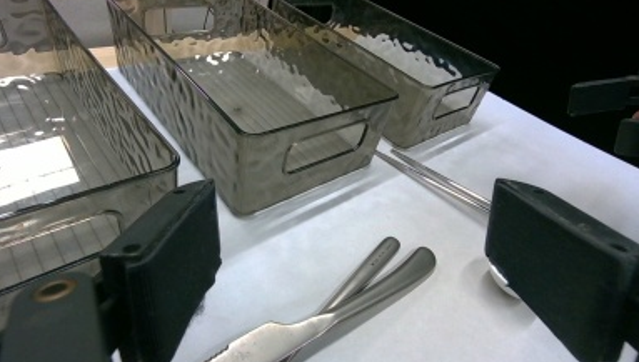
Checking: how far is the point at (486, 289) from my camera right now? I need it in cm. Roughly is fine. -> 27 cm or so.
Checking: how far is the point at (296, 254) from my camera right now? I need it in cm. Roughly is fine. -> 26 cm or so.
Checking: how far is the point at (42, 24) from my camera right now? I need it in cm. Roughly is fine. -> 32 cm or so.
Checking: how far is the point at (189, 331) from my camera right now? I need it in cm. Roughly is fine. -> 20 cm or so.
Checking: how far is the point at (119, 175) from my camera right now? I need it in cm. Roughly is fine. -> 27 cm or so.
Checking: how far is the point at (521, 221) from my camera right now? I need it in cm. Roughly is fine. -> 8 cm or so.
